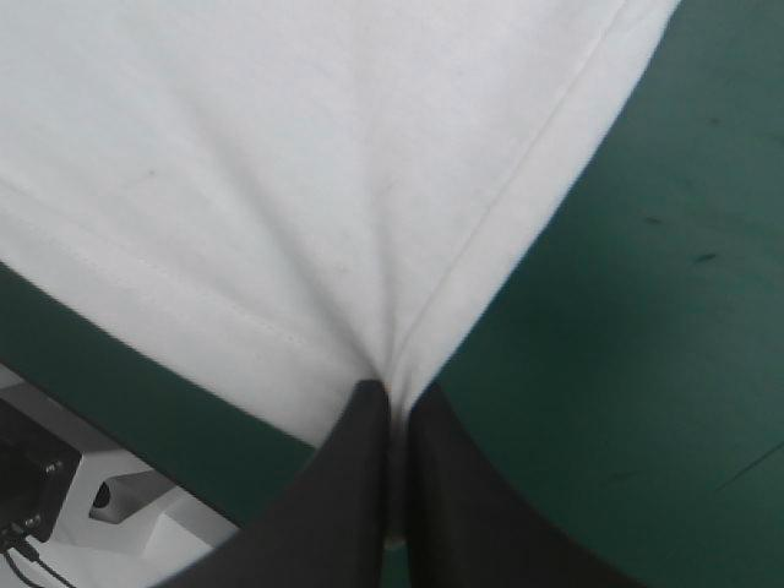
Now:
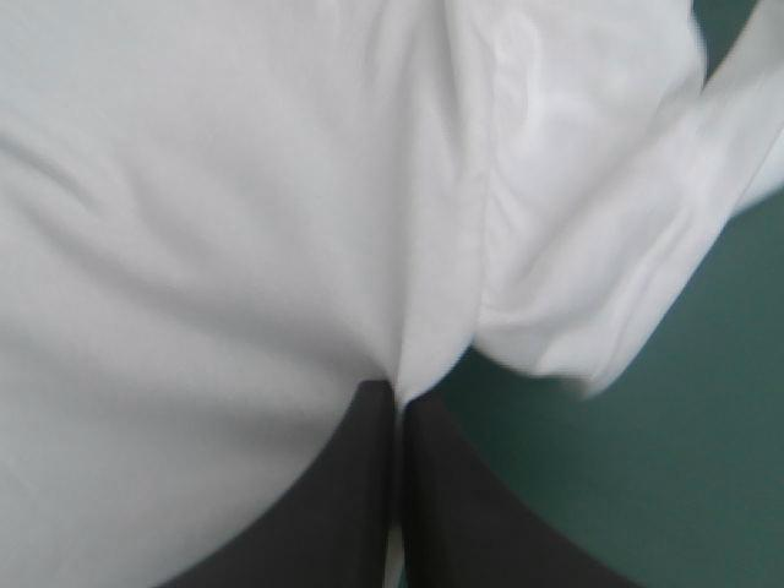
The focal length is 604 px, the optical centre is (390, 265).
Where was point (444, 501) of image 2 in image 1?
on the gripper
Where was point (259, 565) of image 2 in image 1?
on the gripper
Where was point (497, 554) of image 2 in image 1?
on the gripper
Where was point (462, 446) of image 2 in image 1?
on the gripper
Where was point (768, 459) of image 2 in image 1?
out of view
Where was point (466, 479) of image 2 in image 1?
on the gripper
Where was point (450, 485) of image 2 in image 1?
on the gripper
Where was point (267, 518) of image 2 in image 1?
on the gripper
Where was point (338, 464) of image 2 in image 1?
on the gripper
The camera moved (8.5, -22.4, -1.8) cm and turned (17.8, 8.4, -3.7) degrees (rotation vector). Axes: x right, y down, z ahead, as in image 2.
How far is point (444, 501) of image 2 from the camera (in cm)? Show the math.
Same point in image 1: it moves with the camera, so can't triangulate
Estimated depth: about 7.7 cm
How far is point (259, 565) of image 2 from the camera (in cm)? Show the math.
Same point in image 1: it moves with the camera, so can't triangulate
Estimated depth: about 6.2 cm
